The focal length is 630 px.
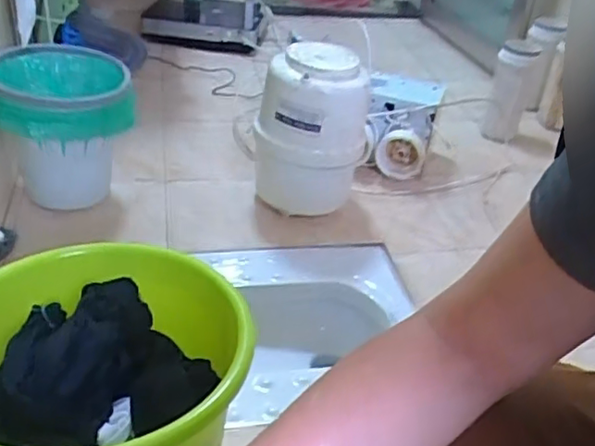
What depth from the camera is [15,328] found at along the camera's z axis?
0.73 meters

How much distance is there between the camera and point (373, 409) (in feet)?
1.21

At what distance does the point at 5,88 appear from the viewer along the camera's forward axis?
3.689 feet

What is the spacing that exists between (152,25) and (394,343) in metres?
1.89

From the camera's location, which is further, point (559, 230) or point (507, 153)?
point (507, 153)

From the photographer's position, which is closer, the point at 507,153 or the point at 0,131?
the point at 0,131

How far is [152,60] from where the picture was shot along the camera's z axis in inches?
76.42

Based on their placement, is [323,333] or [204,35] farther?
[204,35]

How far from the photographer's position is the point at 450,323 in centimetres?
38.3

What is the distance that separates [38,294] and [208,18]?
5.964 ft

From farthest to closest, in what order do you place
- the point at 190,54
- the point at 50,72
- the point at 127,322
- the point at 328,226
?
the point at 190,54 → the point at 328,226 → the point at 50,72 → the point at 127,322

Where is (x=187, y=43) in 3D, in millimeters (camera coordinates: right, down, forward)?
(-360, -586, 2055)

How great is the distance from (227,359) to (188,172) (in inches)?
31.53

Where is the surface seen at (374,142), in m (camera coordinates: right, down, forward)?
(0.185, -0.195, 1.511)

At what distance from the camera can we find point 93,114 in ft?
3.77

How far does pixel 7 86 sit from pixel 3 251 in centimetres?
29.9

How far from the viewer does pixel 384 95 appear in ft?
4.97

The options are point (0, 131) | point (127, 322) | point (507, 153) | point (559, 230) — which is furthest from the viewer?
point (507, 153)

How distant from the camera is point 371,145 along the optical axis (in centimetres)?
149.2

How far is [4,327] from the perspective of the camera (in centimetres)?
71.6

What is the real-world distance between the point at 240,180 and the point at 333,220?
255mm

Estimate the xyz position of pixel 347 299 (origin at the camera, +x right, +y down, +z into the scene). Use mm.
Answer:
(99, 151, 1238)

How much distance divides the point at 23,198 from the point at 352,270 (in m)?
0.68
